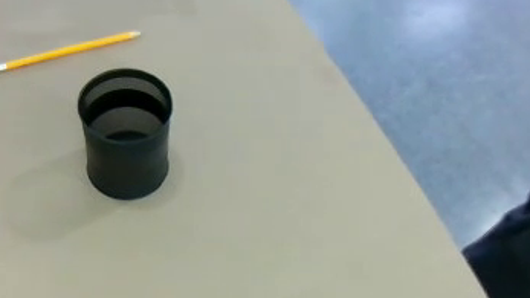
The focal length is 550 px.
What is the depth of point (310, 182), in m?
0.567
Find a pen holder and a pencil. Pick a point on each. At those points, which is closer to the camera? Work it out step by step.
Pen holder: pixel (126, 104), depth ≈ 52.2 cm
Pencil: pixel (121, 35), depth ≈ 63.5 cm
Compare the depths: 52.2 < 63.5
Closer to the camera: pen holder
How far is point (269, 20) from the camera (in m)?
0.679
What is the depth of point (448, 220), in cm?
168.2
